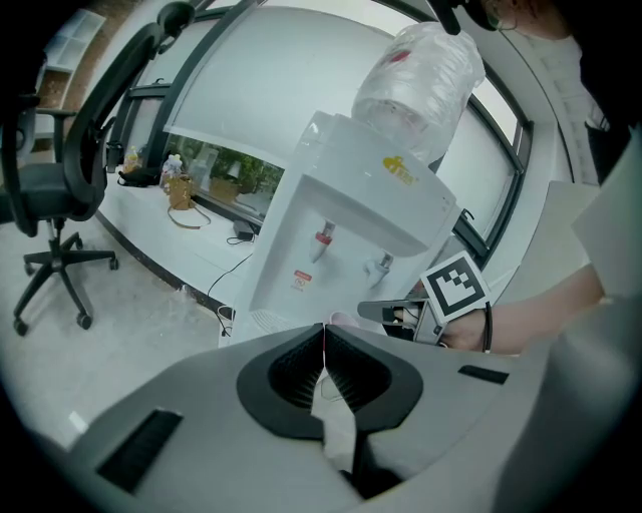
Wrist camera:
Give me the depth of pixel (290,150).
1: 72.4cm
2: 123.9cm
1
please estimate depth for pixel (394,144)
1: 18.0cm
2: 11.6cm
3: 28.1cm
1
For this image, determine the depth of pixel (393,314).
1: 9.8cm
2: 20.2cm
2
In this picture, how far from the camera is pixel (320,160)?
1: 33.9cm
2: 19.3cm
2
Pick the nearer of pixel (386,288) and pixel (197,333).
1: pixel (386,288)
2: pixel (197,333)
1
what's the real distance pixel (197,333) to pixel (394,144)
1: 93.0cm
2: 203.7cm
1
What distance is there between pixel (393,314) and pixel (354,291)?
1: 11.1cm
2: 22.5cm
1
